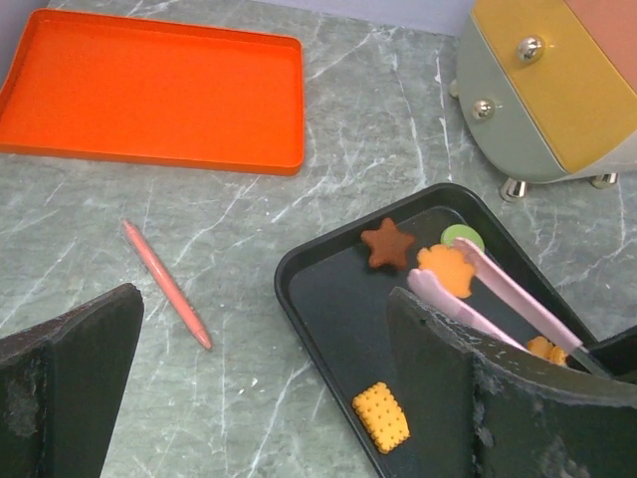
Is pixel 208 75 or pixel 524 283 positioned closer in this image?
pixel 524 283

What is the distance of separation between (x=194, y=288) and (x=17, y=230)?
0.172 meters

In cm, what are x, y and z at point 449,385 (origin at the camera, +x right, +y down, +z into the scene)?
(2.8, 3.2, 9.6)

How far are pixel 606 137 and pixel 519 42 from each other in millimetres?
129

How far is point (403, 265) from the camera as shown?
1.360 feet

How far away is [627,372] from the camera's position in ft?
0.825

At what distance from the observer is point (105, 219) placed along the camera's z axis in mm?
389

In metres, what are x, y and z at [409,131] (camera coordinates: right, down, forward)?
(0.106, -0.126, 0.518)

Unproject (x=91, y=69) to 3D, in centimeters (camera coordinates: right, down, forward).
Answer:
(-25.9, -19.3, 46.6)

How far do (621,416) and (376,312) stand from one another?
35.7cm

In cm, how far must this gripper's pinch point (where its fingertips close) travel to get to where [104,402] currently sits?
5.9

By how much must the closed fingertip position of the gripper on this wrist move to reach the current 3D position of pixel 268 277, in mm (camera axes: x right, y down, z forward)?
(-28, 17, 249)

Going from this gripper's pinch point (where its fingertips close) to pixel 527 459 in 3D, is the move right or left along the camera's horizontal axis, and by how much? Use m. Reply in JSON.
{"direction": "right", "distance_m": 0.051}

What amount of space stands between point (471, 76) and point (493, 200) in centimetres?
14.1

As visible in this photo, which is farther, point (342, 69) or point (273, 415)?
point (342, 69)

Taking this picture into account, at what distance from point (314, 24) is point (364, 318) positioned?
15.85 inches

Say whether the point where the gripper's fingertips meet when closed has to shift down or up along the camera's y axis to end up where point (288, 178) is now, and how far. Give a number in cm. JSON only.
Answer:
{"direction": "up", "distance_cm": 8.2}

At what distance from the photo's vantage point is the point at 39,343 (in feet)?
0.282

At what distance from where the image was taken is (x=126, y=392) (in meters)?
0.327

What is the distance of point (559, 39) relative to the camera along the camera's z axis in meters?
0.386

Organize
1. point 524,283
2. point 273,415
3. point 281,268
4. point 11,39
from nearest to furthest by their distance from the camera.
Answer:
point 273,415 < point 281,268 < point 524,283 < point 11,39

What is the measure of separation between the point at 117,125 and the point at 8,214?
14.0 centimetres

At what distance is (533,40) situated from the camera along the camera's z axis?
398mm

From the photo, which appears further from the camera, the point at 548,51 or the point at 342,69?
the point at 342,69

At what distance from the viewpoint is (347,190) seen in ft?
1.512

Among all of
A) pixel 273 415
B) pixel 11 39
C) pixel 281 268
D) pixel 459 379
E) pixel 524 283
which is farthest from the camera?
pixel 11 39

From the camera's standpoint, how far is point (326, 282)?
408mm
